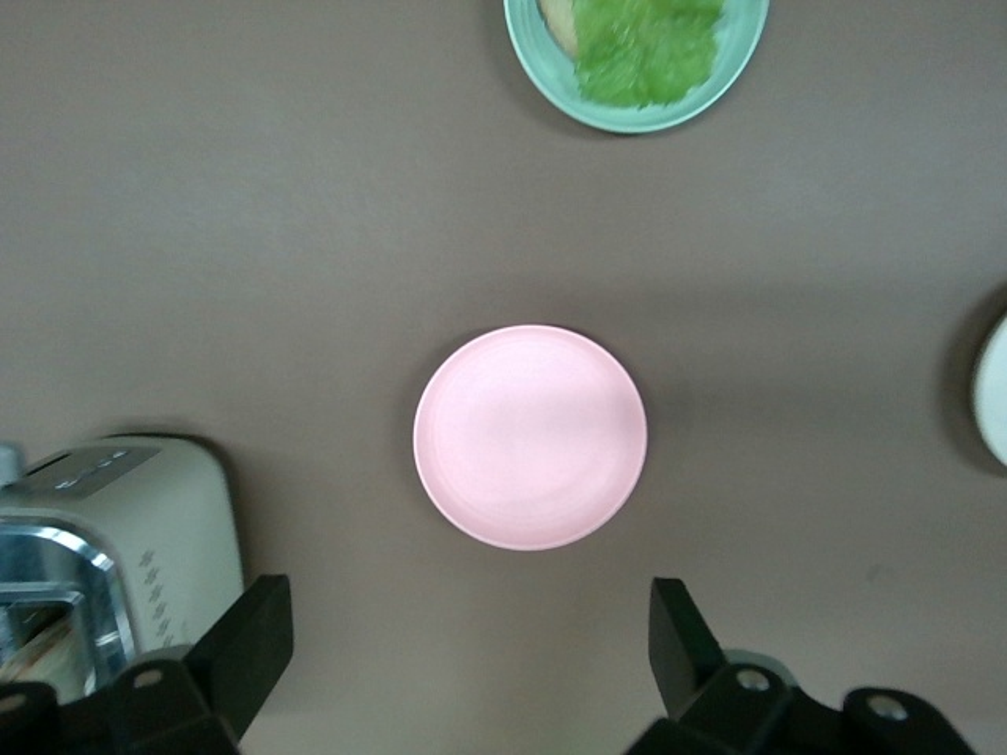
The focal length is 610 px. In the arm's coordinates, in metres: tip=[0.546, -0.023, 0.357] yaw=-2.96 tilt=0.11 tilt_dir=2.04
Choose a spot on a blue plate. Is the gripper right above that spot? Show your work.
Blue plate: pixel (546, 63)
Where the gripper would land: (483, 376)
Error right in the image ~ 0.057 m
Error up in the image ~ 0.247 m
Image right, in the arm's axes = (cos(yaw), sin(yaw)) = (cos(-2.96), sin(-2.96)) = (-0.984, -0.181)
Image up, in the arm's axes = (-sin(yaw), cos(yaw)) = (0.181, -0.984)
Move = error right * image right + error up * image up = 0.057 * (-0.984, -0.181) + 0.247 * (0.181, -0.984) = (-0.011, -0.253) m
Target = tip + move = (0.546, -0.023) + (-0.011, -0.253) = (0.535, -0.276) m
Distance to move = sqrt((-0.011)**2 + (-0.253)**2) = 0.253 m
Lined up (within 0.02 m)? 0.253 >= 0.02, so no
